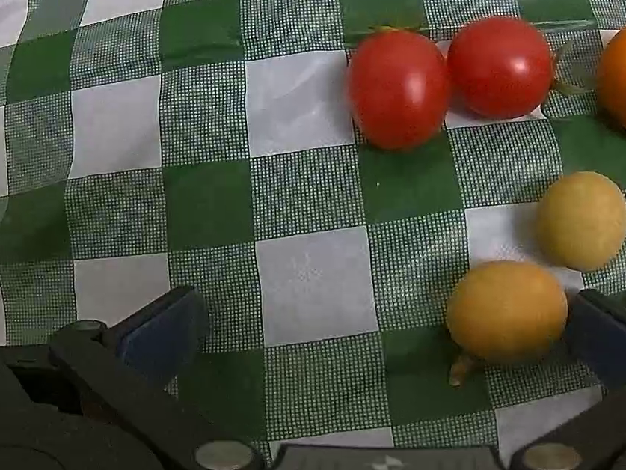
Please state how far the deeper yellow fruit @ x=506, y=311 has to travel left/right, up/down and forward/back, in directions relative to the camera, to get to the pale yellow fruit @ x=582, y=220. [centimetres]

right by 2.3 centimeters, up by 2.1 centimeters, forward by 1.2 centimeters

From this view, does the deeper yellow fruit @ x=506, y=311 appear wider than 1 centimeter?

yes

